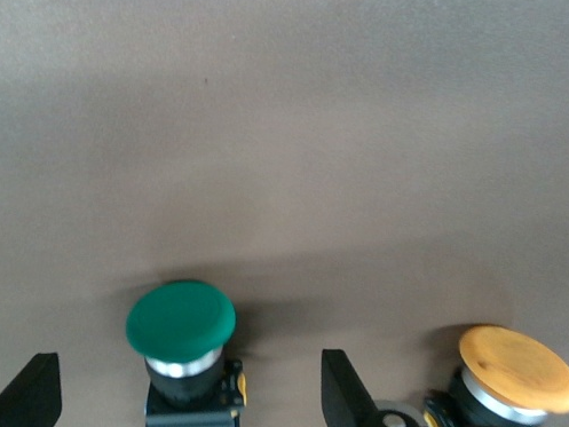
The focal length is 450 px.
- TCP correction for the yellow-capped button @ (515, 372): 12 centimeters right and 0 centimeters down
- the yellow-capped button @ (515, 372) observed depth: 16 centimeters
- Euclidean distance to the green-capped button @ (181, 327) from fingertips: 2 centimeters
